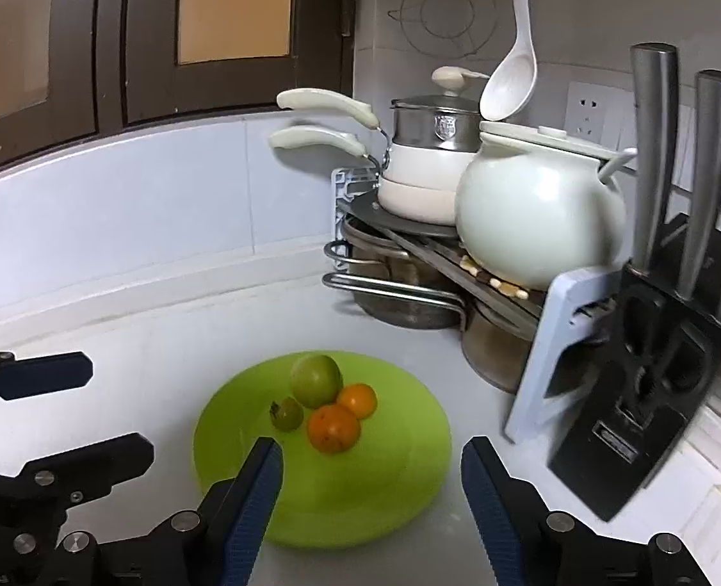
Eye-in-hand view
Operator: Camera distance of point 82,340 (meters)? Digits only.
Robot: 0.455
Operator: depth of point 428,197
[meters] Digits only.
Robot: 0.425
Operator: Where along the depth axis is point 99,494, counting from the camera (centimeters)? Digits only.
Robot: 10.1
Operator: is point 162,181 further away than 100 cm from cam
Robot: Nope.
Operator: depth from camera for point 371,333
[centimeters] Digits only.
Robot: 48.9
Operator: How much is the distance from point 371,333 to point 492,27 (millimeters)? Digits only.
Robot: 439
